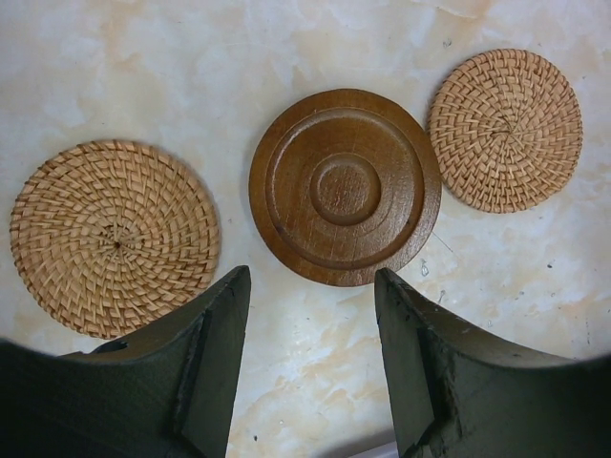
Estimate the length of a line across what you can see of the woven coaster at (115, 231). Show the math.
Actual size ≈ 10.7 cm
Opposite edges: (24, 282), (201, 185)
Apparent size = √((201 − 24)² + (282 − 185)²) = 202 px
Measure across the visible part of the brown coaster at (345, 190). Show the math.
Actual size ≈ 10.8 cm
Opposite edges: (258, 229), (431, 146)
Apparent size = √((431 − 258)² + (229 − 146)²) = 192 px
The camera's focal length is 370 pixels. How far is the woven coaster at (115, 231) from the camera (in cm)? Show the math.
Distance from the camera = focal length × actual size / apparent size = 370 × 10.7 / 202 = 19.6 cm
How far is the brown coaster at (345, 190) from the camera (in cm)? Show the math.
Distance from the camera = focal length × actual size / apparent size = 370 × 10.8 / 192 = 20.8 cm
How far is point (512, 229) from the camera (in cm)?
23.1
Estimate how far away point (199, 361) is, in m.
0.086
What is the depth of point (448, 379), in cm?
6.9
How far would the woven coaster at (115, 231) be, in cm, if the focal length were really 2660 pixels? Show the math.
Distance from the camera = focal length × actual size / apparent size = 2660 × 10.7 / 202 = 140.9 cm
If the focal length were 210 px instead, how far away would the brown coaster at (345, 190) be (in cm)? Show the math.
Distance from the camera = focal length × actual size / apparent size = 210 × 10.8 / 192 = 11.8 cm
